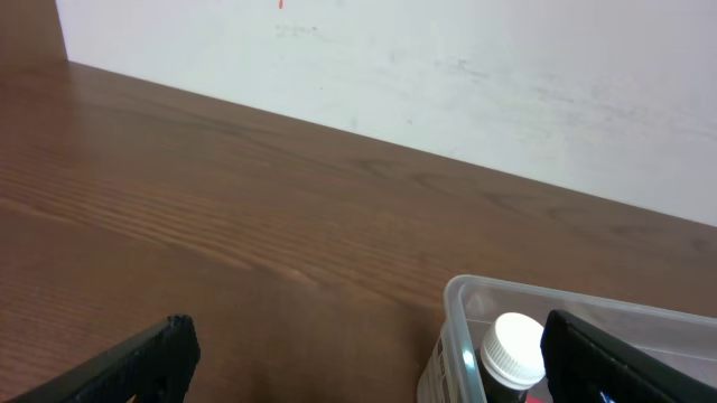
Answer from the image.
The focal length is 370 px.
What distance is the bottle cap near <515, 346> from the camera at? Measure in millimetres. About 163 mm from the camera.
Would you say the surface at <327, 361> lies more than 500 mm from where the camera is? No.
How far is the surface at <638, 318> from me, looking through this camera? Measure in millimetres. Depth: 248 mm.
